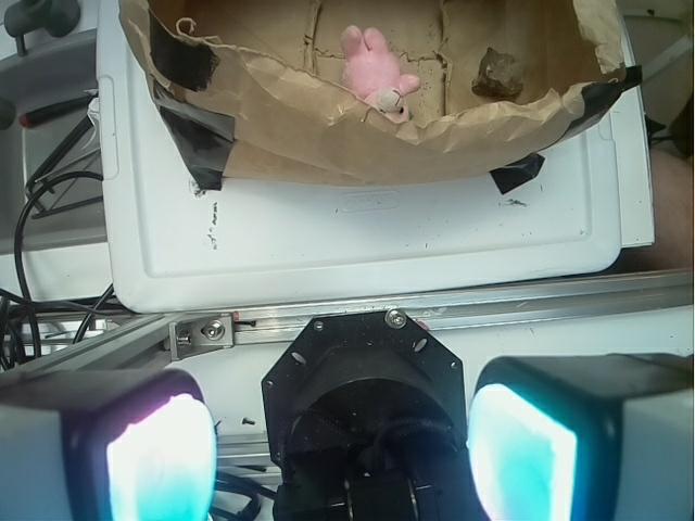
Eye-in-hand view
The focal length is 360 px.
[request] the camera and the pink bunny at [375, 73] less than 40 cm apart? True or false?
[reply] true
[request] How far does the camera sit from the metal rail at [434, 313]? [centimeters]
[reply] 28.5
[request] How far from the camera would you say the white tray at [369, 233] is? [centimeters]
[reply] 28.0
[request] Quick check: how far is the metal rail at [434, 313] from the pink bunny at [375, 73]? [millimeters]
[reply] 182
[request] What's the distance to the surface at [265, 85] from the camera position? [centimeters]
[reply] 15.5
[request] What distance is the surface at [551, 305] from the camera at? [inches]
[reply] 11.3
